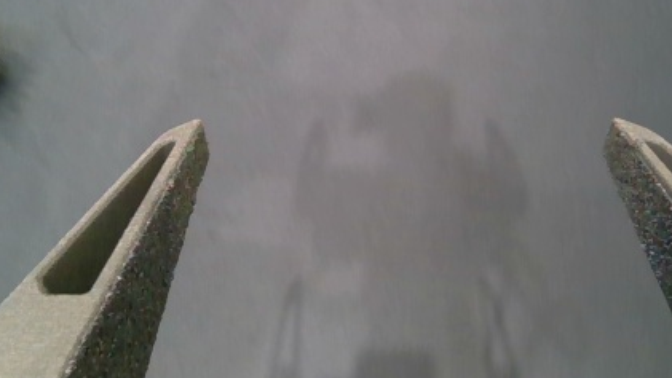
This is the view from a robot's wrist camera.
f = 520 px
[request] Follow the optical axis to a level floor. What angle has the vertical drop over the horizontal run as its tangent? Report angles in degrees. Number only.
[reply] 75
